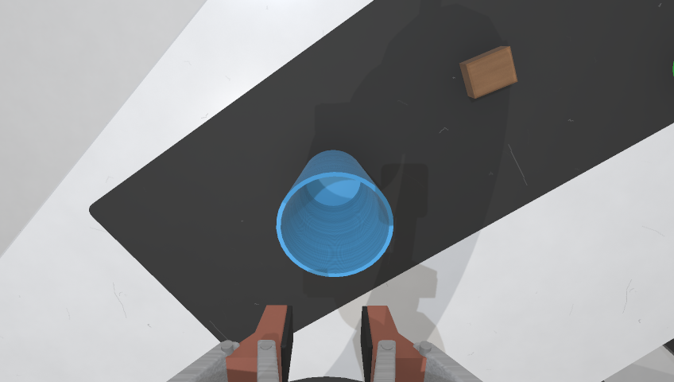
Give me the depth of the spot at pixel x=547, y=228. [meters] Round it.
0.37 m
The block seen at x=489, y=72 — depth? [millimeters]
295 mm
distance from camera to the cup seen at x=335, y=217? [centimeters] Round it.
33 cm
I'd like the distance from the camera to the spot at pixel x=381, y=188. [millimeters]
351 mm
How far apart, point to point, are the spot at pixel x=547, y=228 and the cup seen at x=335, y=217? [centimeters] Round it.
22 cm
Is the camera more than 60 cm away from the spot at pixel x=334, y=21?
nope
